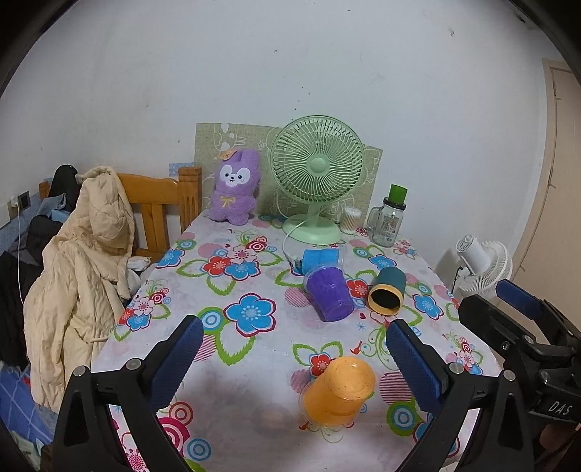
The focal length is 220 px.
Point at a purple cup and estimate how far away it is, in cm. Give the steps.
Pixel: (329, 295)
Edge pixels: (317, 267), (343, 318)
Apparent span = sqrt((343 - 317)^2 + (318 - 267)^2) = 57 px
Actual span: about 9.7 cm
Depth = focal length * actual span / apparent span = 220 * 9.7 / 57 = 37.4 cm
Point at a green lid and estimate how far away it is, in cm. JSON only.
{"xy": [397, 194], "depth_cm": 58.4}
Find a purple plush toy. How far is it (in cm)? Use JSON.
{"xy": [234, 192], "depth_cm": 59.3}
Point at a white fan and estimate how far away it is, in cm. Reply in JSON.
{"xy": [483, 265], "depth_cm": 64.8}
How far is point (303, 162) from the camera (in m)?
0.458
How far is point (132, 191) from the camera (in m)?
0.611
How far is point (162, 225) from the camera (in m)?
0.697
